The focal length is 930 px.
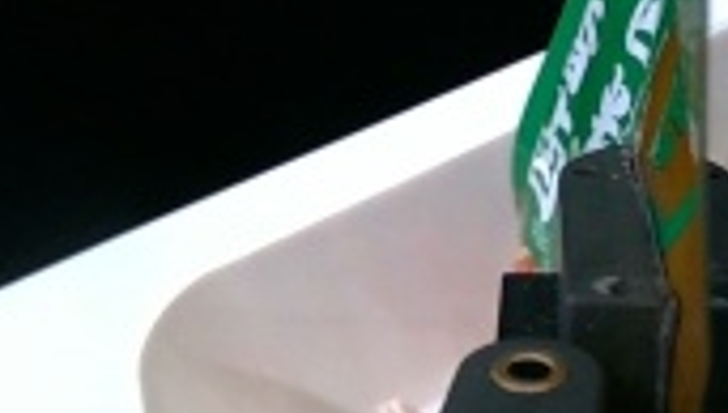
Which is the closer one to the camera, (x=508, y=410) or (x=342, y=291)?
(x=508, y=410)

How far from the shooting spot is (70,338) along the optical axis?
359 mm

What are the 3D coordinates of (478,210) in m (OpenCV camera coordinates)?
(0.030, 0.001, 0.238)

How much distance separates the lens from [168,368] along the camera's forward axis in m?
0.220

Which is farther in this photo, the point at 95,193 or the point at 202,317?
the point at 95,193

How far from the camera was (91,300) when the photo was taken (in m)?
0.370

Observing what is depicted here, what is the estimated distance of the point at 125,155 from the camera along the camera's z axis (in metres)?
1.060

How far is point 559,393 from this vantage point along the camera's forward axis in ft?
0.221

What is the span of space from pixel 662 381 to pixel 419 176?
0.152 metres

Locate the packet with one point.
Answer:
[662,27]

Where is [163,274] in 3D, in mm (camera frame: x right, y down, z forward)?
(-72, 25, 367)

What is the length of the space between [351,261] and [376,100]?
834 mm

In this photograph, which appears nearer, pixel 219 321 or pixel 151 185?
pixel 219 321

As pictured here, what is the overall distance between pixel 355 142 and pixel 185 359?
6.93 inches

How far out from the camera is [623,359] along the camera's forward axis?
77mm

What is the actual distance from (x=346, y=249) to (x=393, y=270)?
1.6cm

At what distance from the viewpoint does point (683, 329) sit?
0.076m

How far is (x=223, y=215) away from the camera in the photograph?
378 mm
